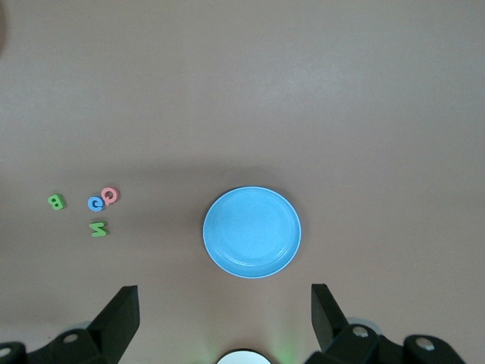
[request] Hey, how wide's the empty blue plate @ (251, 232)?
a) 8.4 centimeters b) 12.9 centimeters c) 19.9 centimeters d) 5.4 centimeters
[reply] c) 19.9 centimeters
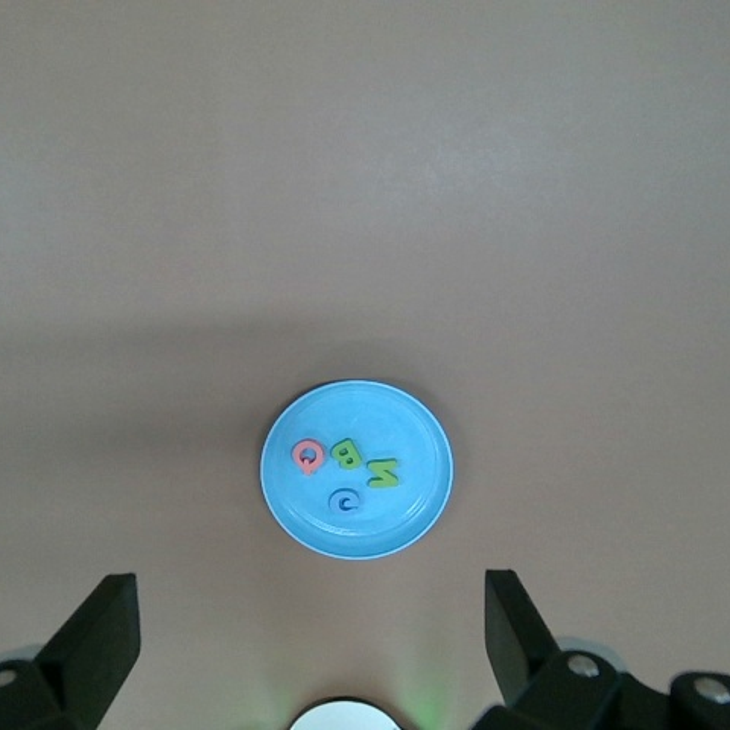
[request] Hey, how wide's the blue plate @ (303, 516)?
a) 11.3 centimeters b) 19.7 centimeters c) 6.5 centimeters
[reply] b) 19.7 centimeters
